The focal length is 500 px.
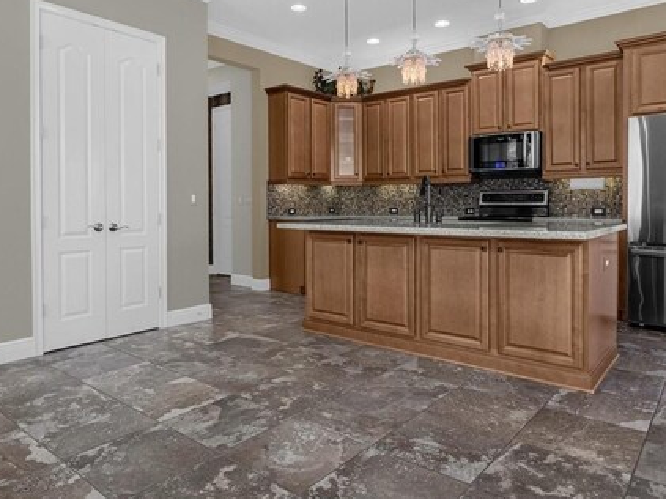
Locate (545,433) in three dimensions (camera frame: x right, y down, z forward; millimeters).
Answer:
(1059, 914, 2551)

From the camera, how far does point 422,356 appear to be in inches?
150

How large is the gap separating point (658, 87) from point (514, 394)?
322cm

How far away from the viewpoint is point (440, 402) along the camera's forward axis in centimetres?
295

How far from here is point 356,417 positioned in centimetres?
274

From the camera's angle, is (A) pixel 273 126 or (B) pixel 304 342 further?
(A) pixel 273 126

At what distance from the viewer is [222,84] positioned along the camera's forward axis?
307 inches

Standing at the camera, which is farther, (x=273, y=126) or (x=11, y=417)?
(x=273, y=126)

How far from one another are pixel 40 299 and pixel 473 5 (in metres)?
5.07

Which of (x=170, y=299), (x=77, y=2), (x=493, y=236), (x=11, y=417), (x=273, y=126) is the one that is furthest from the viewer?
(x=273, y=126)

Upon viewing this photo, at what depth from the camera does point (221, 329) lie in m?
4.68

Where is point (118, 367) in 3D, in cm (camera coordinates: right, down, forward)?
(-153, 84, 360)

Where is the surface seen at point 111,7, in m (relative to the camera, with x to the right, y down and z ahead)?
(-1.89, -2.07, 4.16)

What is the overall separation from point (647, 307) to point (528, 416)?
8.50 ft

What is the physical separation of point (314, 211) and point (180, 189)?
2.90 metres

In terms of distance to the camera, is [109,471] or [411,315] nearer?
[109,471]

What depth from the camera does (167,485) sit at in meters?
2.09

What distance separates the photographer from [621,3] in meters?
5.19

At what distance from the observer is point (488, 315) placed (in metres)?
3.47

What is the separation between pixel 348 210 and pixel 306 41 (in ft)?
8.30

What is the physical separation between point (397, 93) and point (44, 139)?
440cm

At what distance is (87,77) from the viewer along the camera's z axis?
4034mm

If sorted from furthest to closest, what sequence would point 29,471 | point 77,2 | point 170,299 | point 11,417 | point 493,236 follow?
point 170,299 > point 77,2 > point 493,236 > point 11,417 > point 29,471
